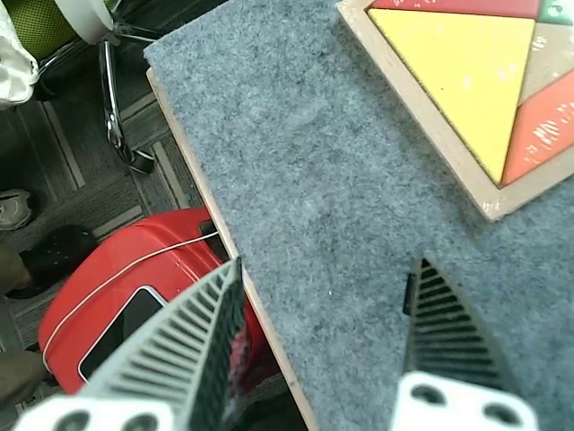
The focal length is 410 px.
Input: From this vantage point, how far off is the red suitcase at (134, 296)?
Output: 47.9 cm
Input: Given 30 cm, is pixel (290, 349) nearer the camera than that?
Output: yes
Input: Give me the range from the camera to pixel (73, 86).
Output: 82.7 cm
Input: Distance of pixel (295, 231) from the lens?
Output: 18.9 cm
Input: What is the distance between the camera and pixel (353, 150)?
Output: 18.5 cm
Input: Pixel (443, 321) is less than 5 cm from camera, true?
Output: no
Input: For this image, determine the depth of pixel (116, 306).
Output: 48.7 cm
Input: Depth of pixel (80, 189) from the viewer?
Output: 83.3 cm
